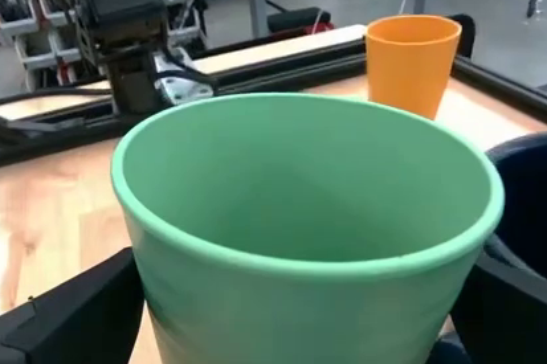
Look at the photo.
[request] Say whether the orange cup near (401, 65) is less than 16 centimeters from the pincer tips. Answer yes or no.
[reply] No
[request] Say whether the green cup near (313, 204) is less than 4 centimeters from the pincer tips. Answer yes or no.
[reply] Yes
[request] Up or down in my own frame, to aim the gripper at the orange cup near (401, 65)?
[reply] Up
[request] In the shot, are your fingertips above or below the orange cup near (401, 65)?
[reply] Below
